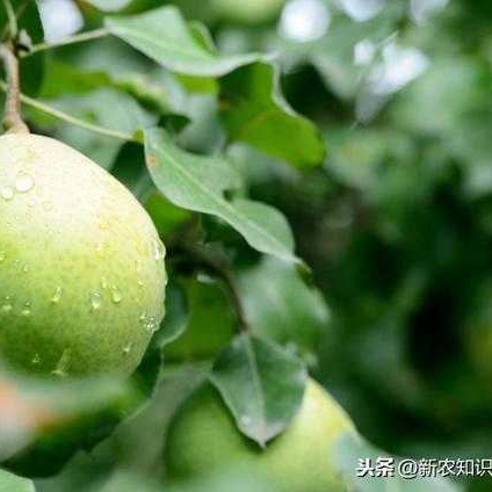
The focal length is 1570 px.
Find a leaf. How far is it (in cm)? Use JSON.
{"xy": [210, 197], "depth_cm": 50.9}
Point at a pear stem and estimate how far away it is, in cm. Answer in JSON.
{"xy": [12, 89], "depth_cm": 49.7}
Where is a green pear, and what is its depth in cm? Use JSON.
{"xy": [40, 258], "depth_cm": 43.7}
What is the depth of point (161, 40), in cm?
58.4
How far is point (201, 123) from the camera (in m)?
0.65
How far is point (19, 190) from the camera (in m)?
0.45
